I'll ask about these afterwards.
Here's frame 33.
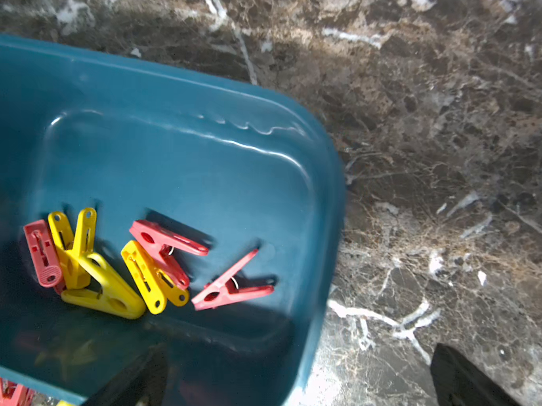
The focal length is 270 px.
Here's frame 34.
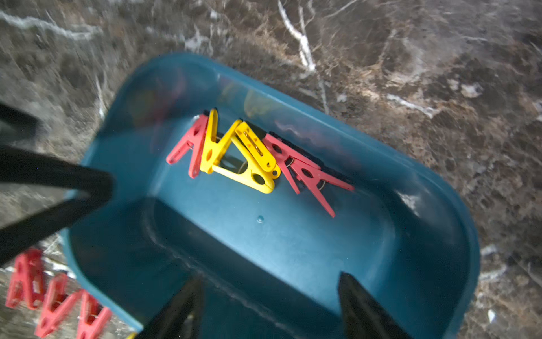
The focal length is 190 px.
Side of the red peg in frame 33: left.
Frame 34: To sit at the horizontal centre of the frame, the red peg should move right.
